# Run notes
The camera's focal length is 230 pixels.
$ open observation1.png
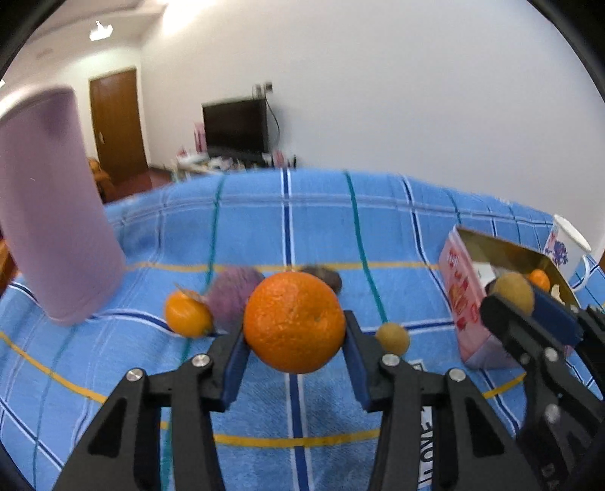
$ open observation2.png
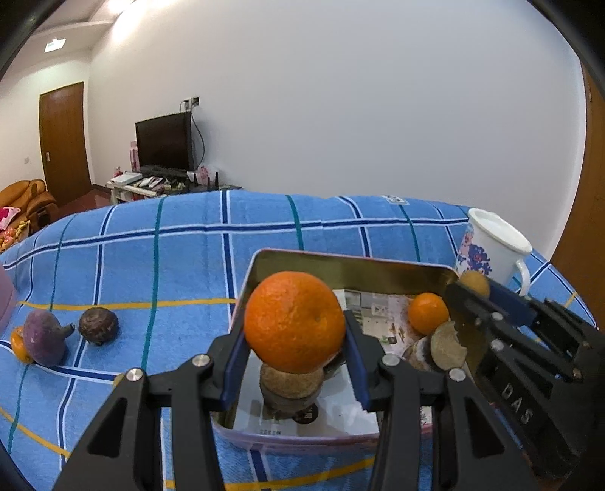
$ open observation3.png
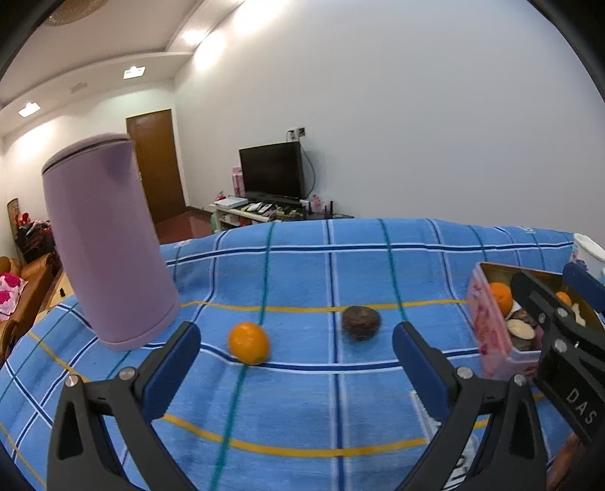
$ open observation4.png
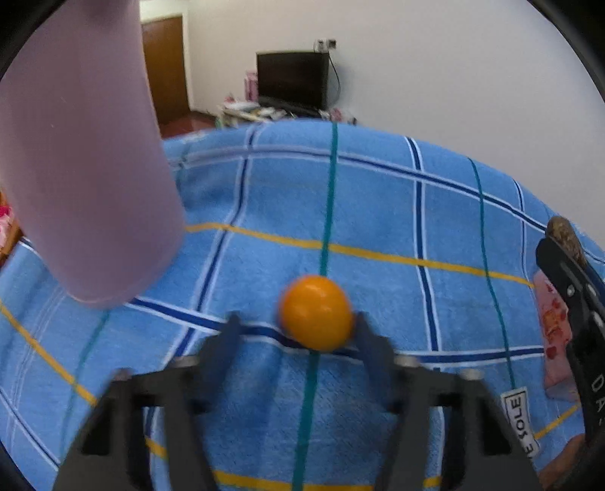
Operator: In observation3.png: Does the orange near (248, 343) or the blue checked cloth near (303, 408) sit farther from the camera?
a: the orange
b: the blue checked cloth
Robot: a
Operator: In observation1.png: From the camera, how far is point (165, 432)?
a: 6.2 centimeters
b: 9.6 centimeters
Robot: b
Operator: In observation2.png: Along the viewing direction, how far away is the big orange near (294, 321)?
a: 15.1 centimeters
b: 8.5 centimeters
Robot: b
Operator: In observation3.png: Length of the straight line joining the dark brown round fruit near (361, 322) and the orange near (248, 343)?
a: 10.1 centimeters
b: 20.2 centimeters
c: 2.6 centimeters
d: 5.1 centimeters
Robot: a
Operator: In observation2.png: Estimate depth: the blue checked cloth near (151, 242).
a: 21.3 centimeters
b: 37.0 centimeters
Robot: a
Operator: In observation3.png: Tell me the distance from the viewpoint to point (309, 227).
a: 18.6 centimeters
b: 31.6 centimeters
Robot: b
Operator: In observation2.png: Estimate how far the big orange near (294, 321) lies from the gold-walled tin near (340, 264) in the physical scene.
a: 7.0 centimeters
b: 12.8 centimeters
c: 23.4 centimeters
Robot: b
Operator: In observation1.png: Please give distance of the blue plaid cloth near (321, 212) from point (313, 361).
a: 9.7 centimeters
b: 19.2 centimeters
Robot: b
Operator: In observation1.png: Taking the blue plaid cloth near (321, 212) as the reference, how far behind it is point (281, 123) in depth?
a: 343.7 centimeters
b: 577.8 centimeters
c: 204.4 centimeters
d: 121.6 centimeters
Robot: d
